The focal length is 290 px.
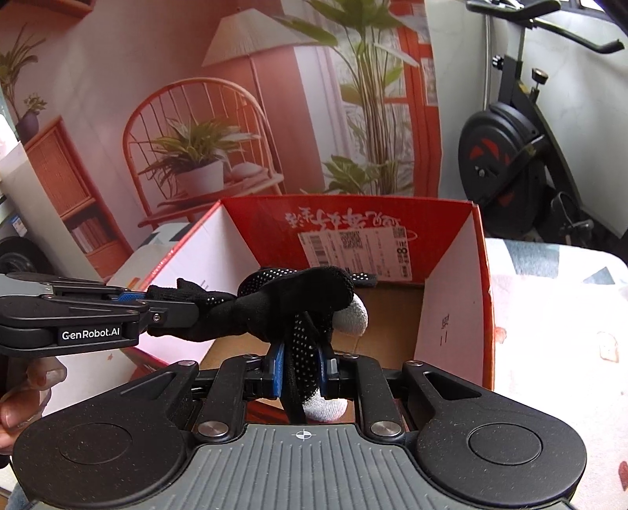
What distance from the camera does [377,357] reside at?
290 mm

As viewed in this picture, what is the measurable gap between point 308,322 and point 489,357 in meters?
0.110

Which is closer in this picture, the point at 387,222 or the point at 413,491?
the point at 413,491

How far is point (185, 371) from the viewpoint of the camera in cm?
8.3

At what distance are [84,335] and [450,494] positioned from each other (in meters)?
0.149

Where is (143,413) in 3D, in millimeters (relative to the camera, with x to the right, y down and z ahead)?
(-37, 33, 57)

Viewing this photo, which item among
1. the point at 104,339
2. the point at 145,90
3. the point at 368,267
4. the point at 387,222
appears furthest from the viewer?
the point at 145,90

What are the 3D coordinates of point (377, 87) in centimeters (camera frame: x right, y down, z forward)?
(20.9, -50.0, 65.0)

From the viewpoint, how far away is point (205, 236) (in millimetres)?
346

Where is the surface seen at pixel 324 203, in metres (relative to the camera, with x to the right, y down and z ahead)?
(0.027, -0.078, 0.314)

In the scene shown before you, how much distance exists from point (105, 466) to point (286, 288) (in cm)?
11.2

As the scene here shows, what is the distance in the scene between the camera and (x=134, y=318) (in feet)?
0.455

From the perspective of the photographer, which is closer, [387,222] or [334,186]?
[387,222]

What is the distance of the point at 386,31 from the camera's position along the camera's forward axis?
21.28 inches

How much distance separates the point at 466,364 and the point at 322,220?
22.2 centimetres

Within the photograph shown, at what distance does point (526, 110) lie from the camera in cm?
57.7

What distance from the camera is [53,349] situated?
0.305 feet

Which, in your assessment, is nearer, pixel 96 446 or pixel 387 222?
pixel 96 446

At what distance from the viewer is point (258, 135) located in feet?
2.356

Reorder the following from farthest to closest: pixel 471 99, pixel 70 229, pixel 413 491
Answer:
pixel 471 99 → pixel 70 229 → pixel 413 491

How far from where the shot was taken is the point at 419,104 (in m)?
0.684

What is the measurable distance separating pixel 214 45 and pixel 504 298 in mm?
783

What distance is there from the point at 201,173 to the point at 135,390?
788mm
